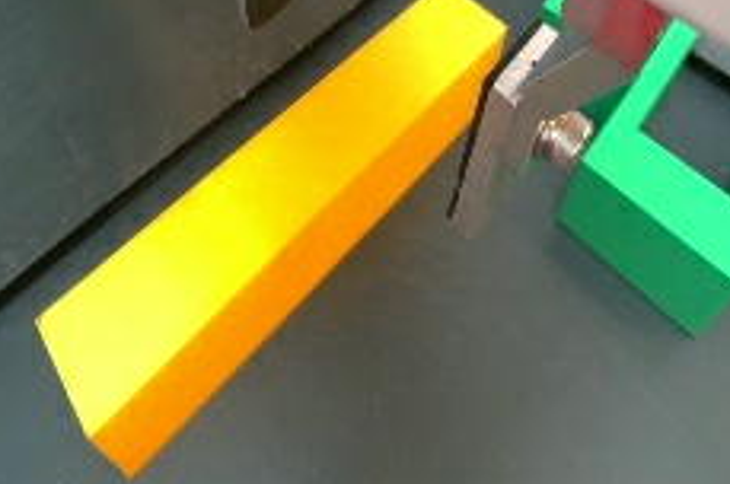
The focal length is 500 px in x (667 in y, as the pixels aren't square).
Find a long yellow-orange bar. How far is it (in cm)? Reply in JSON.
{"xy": [157, 329], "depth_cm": 15.3}
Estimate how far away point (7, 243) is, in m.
0.191
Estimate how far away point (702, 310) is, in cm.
18.2
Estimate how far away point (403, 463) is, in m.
0.170
